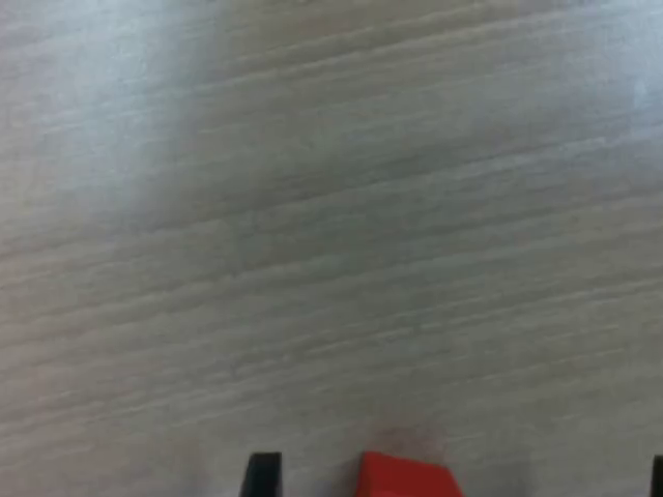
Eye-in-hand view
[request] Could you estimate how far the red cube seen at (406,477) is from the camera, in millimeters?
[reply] Approx. 170 millimeters.
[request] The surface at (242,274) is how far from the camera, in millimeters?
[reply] Approx. 180 millimeters.
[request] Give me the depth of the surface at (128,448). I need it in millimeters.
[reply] Approx. 183 millimeters.
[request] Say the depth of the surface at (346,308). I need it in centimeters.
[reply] Approx. 18.1 centimeters.
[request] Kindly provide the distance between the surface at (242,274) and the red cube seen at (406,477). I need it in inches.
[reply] Approx. 2.8 inches.
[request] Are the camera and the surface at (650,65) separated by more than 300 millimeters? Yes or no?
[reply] No.
